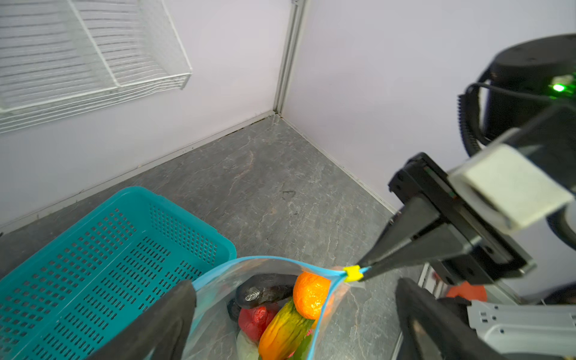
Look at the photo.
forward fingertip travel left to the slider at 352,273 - 4.5 centimetres
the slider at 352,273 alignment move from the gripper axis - Right 4.8 centimetres, down 4.3 centimetres
